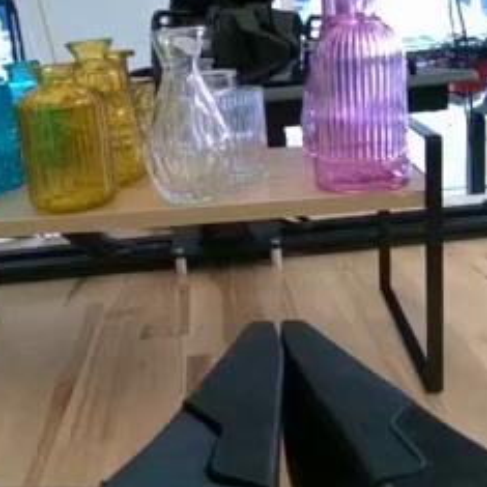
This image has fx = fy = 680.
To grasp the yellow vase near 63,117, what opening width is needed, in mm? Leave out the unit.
57
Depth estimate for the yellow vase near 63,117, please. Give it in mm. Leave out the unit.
448
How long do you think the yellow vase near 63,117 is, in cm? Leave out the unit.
10.3
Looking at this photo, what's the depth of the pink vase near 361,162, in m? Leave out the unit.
0.439
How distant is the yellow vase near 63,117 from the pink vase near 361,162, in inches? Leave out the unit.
7.8
